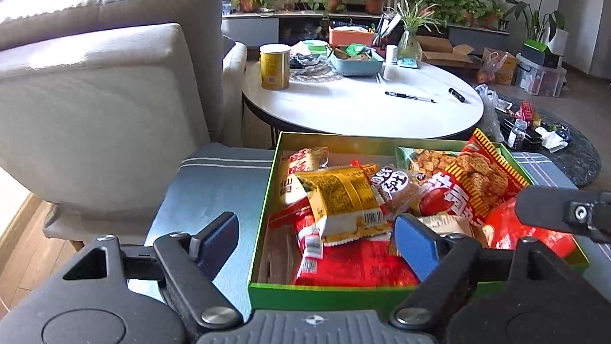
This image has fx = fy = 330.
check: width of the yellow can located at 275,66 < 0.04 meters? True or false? False
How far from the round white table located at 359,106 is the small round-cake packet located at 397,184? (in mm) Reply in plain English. As the crow flies, the small round-cake packet located at 397,184 to the round white table located at 359,106 is 578 millimeters.
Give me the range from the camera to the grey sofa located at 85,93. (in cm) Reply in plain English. The range from the camera to the grey sofa located at 85,93 is 38.3 centimeters.
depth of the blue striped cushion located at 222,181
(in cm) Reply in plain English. The camera is separated from the blue striped cushion located at 222,181 by 39.2 centimeters.
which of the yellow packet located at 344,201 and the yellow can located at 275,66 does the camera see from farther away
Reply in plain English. Of the two, the yellow packet located at 344,201 and the yellow can located at 275,66, the farther is the yellow can.
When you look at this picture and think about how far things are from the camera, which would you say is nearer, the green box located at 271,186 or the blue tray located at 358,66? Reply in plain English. Between the green box located at 271,186 and the blue tray located at 358,66, the one closer to the camera is the green box.
